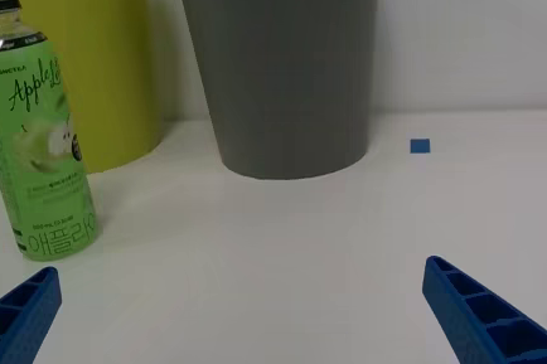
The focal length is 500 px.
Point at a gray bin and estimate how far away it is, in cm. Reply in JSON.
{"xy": [285, 44], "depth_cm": 41.2}
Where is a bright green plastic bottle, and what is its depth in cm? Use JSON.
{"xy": [29, 127], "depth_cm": 34.3}
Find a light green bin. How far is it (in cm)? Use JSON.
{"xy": [91, 52], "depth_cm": 49.5}
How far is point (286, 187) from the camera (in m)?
0.452
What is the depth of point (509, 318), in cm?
11.7
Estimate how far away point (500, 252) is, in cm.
32.3
